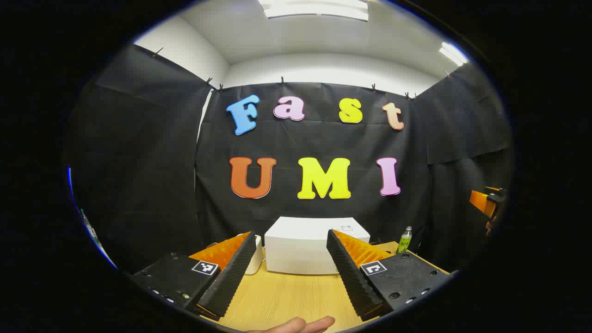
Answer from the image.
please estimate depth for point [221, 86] Point [221, 86] has a depth from the camera of 961 mm.
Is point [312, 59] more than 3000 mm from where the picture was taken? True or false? false
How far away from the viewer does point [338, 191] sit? The distance between the lens and point [338, 191] is 856 mm.
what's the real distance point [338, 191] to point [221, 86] As the crow flies, point [338, 191] to point [221, 86] is 1298 mm.
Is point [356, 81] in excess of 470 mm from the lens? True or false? true
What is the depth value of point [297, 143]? The range from the camera to point [297, 143] is 924 mm.
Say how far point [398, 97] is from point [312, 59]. The 3D distance between point [398, 97] and point [312, 59] comes to 1126 mm.
